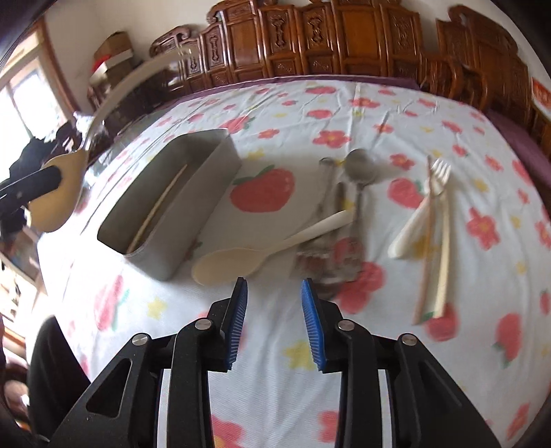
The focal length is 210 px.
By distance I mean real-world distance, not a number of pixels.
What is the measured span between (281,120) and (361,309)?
1.131 ft

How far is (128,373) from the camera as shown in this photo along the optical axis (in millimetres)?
50

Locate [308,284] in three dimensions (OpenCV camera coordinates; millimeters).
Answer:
(18, 28, 110)

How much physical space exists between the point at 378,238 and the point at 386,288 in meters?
0.048

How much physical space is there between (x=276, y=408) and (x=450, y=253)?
0.201 m

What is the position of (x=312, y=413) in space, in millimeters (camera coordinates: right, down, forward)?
(27, 128, 108)

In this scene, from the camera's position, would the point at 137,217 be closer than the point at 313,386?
No

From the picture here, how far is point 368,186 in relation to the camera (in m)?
0.219

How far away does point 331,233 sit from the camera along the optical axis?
19.4cm

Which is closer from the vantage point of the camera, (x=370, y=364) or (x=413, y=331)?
(x=370, y=364)

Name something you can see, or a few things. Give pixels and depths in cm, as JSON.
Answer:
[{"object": "flower-print tablecloth", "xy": [344, 103], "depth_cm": 36.3}, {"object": "cream spoon", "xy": [262, 252], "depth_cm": 19.8}, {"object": "cream fork", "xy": [437, 183], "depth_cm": 19.4}, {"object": "metal spoon", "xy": [360, 165], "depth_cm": 22.5}, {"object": "tray", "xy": [207, 165], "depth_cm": 22.0}]

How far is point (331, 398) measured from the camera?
11.2 cm

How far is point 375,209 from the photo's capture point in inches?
7.83

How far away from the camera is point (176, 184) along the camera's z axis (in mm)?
300

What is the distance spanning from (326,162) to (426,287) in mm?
189

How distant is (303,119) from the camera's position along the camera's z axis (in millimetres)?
345

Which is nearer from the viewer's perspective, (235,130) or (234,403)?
(234,403)

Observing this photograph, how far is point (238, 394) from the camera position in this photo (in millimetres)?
125
